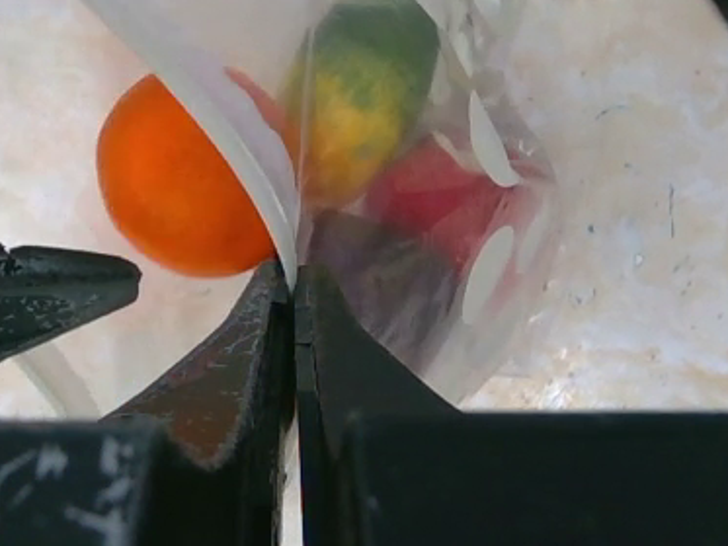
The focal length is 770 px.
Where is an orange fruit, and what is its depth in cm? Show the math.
Position in the image: (174, 197)
Opposite edges: (111, 114), (231, 274)
Size in pixels = √((231 − 111)² + (274 − 114)²) = 200 px
True size ≈ 6.7 cm
Distance from the camera = focal length × true size / size in pixels = 770 × 6.7 / 200 = 25.8 cm
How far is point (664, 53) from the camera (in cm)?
37.1
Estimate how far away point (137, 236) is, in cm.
25.0
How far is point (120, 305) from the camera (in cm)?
14.5
